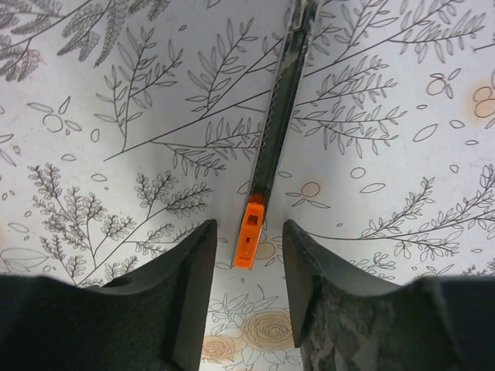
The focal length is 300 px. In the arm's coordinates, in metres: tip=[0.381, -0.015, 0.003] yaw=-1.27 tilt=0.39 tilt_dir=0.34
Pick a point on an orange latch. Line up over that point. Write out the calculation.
Orange latch: pixel (251, 226)
Spot straight below the gripper: (248, 226)
Error right in the picture ≈ 0.001 m
Error up in the picture ≈ 0.004 m
Picture right, in the arm's axes = (cos(yaw), sin(yaw)) = (cos(-1.27), sin(-1.27)) = (0.296, -0.955)
Picture up, in the arm's axes = (-sin(yaw), cos(yaw)) = (0.955, 0.296)
Move = error right × picture right + error up × picture up = 0.001 × (0.296, -0.955) + 0.004 × (0.955, 0.296) = (0.004, 0.000) m
Target = tip + move = (0.381, -0.015) + (0.004, 0.000) = (0.385, -0.015) m
Length of the move = √(0.004² + 0.000²) = 0.004 m
Lined up before moving (within 0.02 m)? 0.004 < 0.02, so yes
